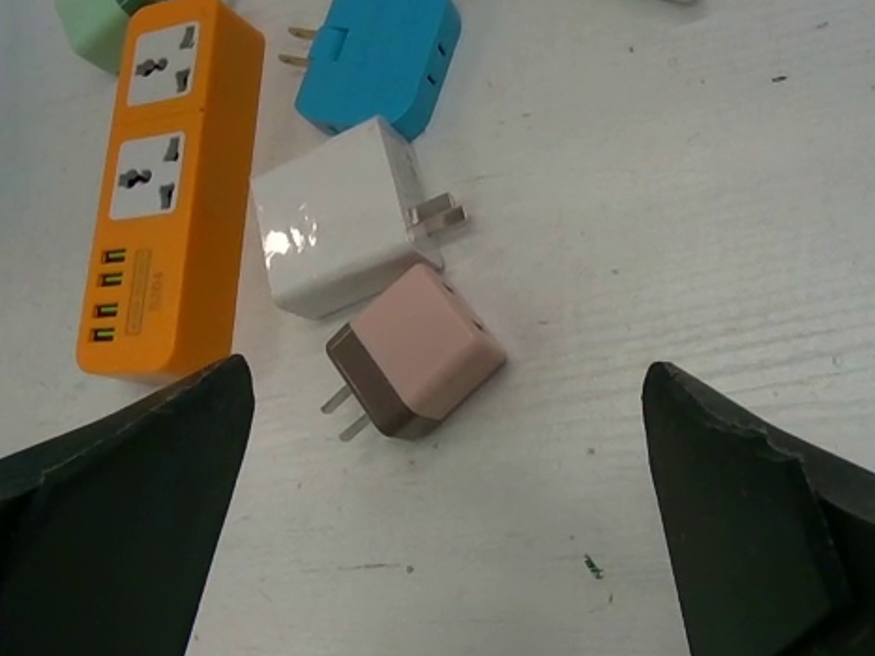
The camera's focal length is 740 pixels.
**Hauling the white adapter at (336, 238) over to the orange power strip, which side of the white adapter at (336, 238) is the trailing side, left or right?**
Right

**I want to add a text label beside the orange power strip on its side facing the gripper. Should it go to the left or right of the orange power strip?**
Right

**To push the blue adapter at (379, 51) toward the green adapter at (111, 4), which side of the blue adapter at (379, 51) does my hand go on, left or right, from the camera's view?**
Right

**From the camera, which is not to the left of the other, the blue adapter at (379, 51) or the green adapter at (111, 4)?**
The blue adapter

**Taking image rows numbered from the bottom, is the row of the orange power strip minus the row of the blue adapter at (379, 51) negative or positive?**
Negative

